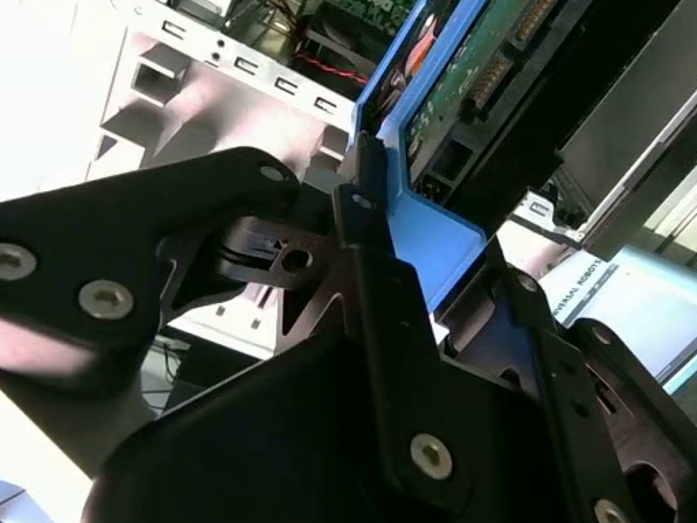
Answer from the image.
Query: Estimate the distance between the camera and the surface at x=85, y=299. Reply in plain English.
Result: I'd estimate 68 mm.
Query: What is the distance between the camera and the surface at x=603, y=447? Reply in plain English.
Result: Approximately 81 mm.
Query: The surface at x=662, y=456 and the surface at x=358, y=10: which one is nearer to the camera? Reply in plain English.
Result: The surface at x=662, y=456 is the nearer one.
Query: The surface at x=219, y=175 nearer to the lens than the surface at x=360, y=178?
Result: yes
Query: How far is the surface at x=603, y=447 to the surface at x=358, y=10? Reply in plain English.
Result: My estimate is 379 mm.
Query: Find the distance between the surface at x=85, y=299 and the surface at x=518, y=421. Reply in plain English.
Result: They're about 65 mm apart.
Query: What is the depth value of the surface at x=518, y=421? Reply in plain English.
Result: The depth is 85 mm.
Query: Between the surface at x=360, y=178 and the surface at x=219, y=175, what's the distance? Reply in plain English.
Result: About 41 mm, straight-line.
